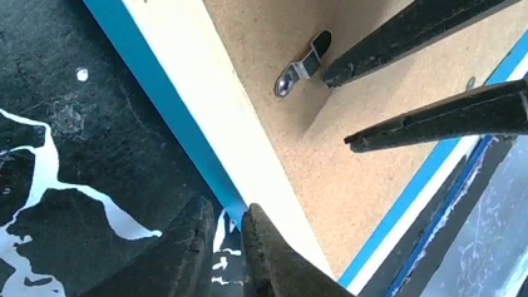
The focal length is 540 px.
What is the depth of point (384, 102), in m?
0.199
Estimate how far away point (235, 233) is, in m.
0.189
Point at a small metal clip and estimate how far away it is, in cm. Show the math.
Location: (304, 67)
Endpoints: (277, 94), (330, 38)
Span in the image = sqrt((330 - 277)**2 + (94 - 38)**2) = 77 px
Physical span ~ 2.3 cm
Depth = focal length * physical span / span in the image = 540 * 2.3 / 77 = 16.1 cm
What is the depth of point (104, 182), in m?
0.138
